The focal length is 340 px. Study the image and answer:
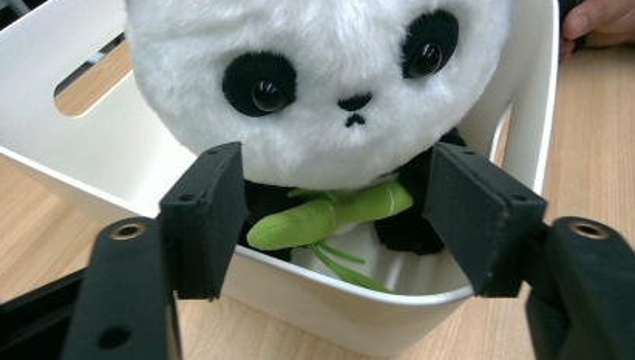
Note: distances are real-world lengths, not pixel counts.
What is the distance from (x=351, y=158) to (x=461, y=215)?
4.6cm

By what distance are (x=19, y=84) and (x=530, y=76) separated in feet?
0.94

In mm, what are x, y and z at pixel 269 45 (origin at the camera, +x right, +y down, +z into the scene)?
(-15, -43, 106)

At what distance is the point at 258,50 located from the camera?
0.353 feet

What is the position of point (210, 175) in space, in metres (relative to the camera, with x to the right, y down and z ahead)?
(-0.027, -0.001, 0.083)

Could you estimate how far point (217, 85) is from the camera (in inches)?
4.57

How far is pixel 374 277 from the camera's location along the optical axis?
0.23 m

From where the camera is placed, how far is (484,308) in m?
0.21

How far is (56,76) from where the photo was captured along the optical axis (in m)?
0.22

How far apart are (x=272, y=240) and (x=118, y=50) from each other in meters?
0.42

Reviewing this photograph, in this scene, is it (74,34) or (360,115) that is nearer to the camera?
(360,115)

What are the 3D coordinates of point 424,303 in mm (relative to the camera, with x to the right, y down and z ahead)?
(28, 33, 89)

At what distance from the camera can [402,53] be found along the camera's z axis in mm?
110

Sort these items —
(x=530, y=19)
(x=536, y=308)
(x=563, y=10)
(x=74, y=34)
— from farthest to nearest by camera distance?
(x=563, y=10), (x=74, y=34), (x=530, y=19), (x=536, y=308)

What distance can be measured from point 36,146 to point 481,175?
0.26m

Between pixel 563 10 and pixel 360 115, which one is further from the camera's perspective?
pixel 563 10

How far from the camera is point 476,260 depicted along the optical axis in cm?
8.4

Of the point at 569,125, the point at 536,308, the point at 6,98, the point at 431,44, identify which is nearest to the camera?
the point at 536,308

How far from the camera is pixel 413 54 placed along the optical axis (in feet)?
0.37

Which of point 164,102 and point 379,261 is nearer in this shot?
point 164,102

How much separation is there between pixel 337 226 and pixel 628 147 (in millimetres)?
274

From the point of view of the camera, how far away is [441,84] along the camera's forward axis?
0.397 ft

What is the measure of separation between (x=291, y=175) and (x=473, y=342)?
6.50 inches
